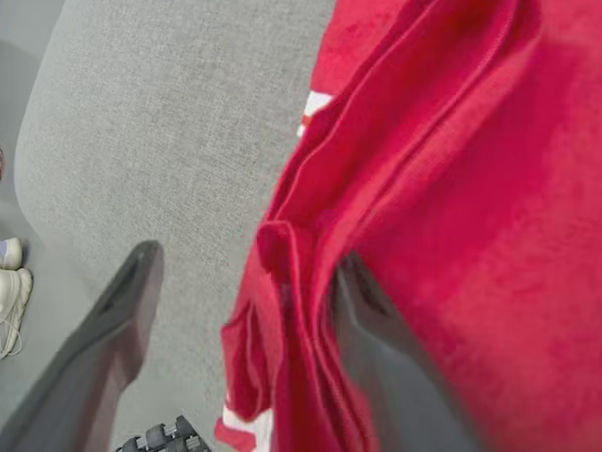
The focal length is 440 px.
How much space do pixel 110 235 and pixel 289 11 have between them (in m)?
0.166

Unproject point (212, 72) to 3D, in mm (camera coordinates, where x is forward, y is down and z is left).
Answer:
(218, -79, 45)

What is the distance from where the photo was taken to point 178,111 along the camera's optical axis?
9.10 inches

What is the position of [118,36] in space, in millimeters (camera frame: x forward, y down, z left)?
(285, -133, 126)

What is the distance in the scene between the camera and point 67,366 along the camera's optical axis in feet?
0.217

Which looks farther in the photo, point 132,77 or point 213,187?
point 132,77

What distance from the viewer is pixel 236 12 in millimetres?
216

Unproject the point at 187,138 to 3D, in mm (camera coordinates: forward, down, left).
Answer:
(223, -46, 60)

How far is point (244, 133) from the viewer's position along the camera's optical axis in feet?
0.650

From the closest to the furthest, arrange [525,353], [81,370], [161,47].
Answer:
[81,370]
[525,353]
[161,47]

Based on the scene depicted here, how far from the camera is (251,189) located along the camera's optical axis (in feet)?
0.628

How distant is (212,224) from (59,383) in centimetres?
14.4

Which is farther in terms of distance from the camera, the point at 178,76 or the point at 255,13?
the point at 178,76

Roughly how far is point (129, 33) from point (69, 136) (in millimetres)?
92

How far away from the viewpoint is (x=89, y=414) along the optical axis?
6.3cm

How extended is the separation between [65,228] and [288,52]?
213 mm

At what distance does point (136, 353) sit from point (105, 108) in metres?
0.247

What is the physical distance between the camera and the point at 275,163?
185mm

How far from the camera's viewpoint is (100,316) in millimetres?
77

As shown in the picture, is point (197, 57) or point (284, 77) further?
point (197, 57)

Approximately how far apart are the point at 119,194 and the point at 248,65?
0.117 metres

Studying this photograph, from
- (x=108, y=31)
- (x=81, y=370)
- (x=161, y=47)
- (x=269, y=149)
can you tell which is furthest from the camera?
(x=108, y=31)

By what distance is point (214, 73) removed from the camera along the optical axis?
0.217 meters
